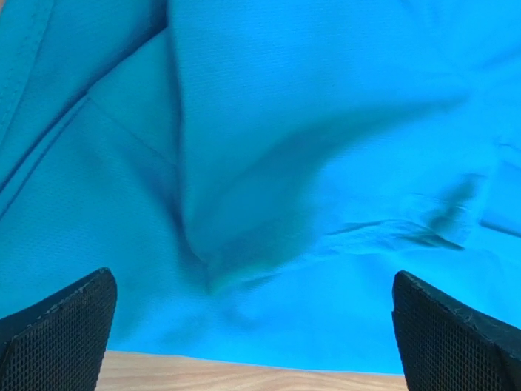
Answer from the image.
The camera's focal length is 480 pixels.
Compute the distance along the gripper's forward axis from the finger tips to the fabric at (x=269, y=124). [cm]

About 6.8 centimetres

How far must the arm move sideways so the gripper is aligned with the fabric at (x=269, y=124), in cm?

Right 0.6 centimetres

